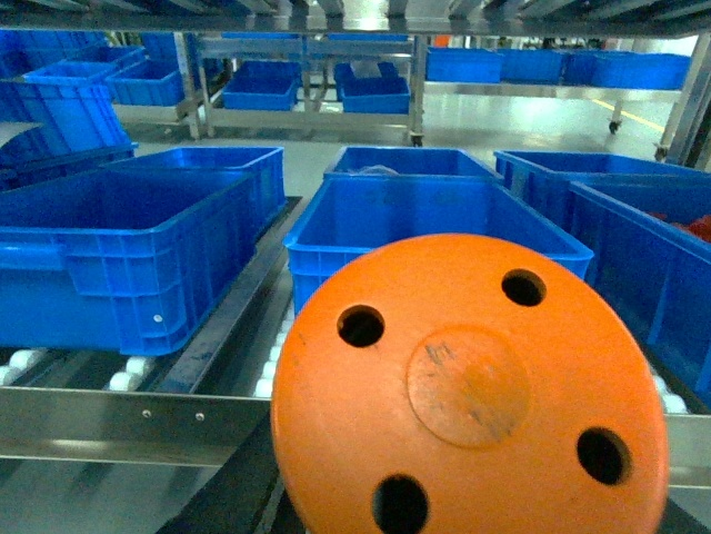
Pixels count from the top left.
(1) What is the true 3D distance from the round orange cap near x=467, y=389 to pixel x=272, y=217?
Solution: ~112.2 cm
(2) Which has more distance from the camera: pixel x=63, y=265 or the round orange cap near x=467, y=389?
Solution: pixel x=63, y=265
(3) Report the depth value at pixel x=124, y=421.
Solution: ~47.8 cm
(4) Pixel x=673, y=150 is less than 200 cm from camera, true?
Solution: yes
